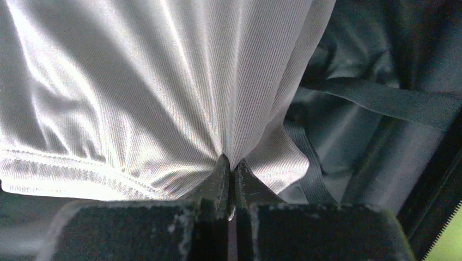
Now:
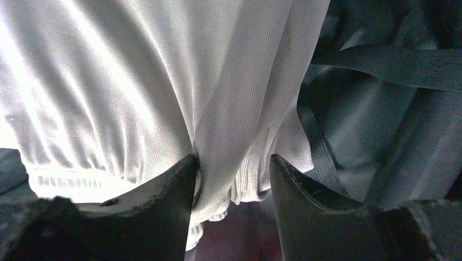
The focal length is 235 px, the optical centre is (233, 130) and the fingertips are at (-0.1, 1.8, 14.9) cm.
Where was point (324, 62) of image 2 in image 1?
[314, 87]
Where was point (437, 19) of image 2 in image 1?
[399, 64]
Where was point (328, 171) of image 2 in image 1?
[316, 177]
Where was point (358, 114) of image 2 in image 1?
[339, 132]
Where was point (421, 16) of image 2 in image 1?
[388, 59]
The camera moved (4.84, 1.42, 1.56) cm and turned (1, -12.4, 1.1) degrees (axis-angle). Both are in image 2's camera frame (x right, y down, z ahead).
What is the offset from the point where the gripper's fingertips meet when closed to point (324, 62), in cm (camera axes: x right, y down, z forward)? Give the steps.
In image 1: (314, 87)
Lens distortion: small
With the camera's turn undone = (314, 87) rotated by (-1, 12.4, -1.1) degrees = (375, 85)
Parallax in x = 375 − 324 = 51 px
Pixels from centre = 375 − 233 = 142 px
Depth = (focal length × move right − pixels from centre × move ahead) ÷ parallax = (235 × 4.84 − 142 × 1.56) ÷ 51 = (1137.4 − 221.52) ÷ 51 = 915.88 ÷ 51 = 18.0 cm
Right of the camera = (x − centre x) × depth ÷ focal length = (324 − 233) × 18.0 ÷ 235 = 7.0 cm
Down from the camera = (y − centre y) × depth ÷ focal length = (62 − 130) × 18.0 ÷ 235 = -5.2 cm
Offset = (right, down, depth) − fingertips = (7.0, -5.2, 18.0) − (-0.1, 1.8, 14.9) = (7.1, -7.0, 3.1) cm
Is that point where the fingertips would close? no
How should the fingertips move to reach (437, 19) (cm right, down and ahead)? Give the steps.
In image 1: (399, 64)
Lens distortion: small
With the camera's turn undone = (399, 64) rotated by (-1, 12.4, -1.1) degrees = (488, 51)
Parallax in x = 488 − 437 = 51 px
Pixels from centre = 488 − 233 = 255 px
Depth = (focal length × move right − pixels from centre × move ahead) ÷ parallax = (235 × 4.84 − 255 × 1.56) ÷ 51 = (1137.4 − 397.8) ÷ 51 = 739.6 ÷ 51 = 14.5 cm
Right of the camera ≈ 12.7 cm
Down from the camera ≈ -7.0 cm
Offset = (right, down, depth) − fingertips = (12.7, -7.0, 14.5) − (-0.1, 1.8, 14.9) = (12.8, -8.8, -0.4) cm
Is that point where the fingertips would close? no
